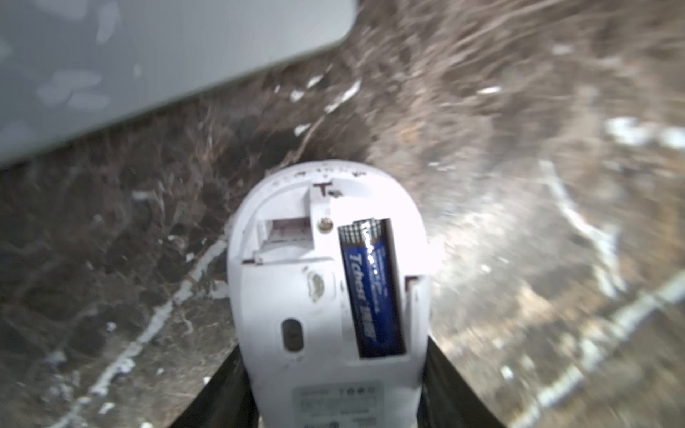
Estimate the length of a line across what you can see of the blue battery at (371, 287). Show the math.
Physical span ≈ 1.3 cm
Edges: (349, 291), (394, 285)
Span in the image = sqrt((394 - 349)^2 + (291 - 285)^2) = 45 px
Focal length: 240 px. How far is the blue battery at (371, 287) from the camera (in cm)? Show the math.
Distance from the camera = focal length * physical span / span in the image = 240 * 1.3 / 45 = 6.9 cm
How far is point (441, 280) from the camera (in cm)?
11.2
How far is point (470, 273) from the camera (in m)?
0.111
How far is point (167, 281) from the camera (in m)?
0.115
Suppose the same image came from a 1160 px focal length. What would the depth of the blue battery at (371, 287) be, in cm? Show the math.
Distance from the camera = focal length * physical span / span in the image = 1160 * 1.3 / 45 = 33.5 cm
